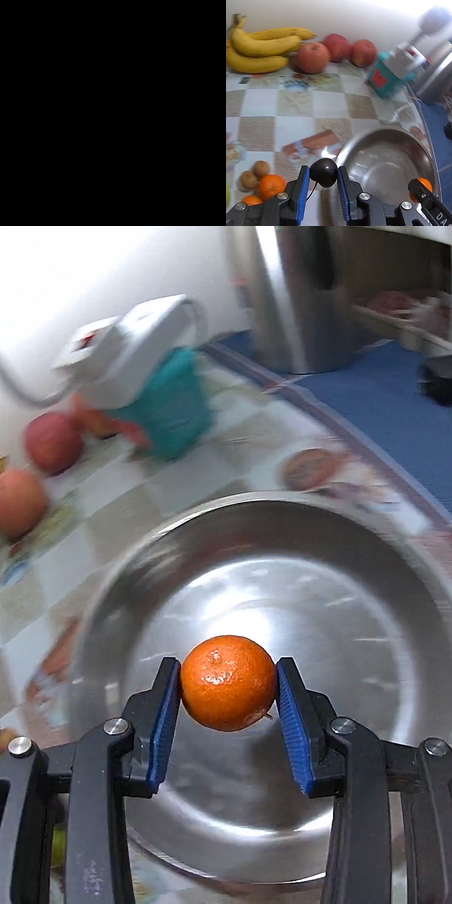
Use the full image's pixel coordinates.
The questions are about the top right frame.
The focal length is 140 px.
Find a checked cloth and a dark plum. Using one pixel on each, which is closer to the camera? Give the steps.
Checked cloth: at (255, 100), depth ≈ 23.4 cm
Dark plum: at (323, 172), depth ≈ 11.7 cm
Comparison: 11.7 < 23.4
Answer: dark plum
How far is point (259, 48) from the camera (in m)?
0.223
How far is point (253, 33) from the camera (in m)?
0.231
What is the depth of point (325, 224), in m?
0.176
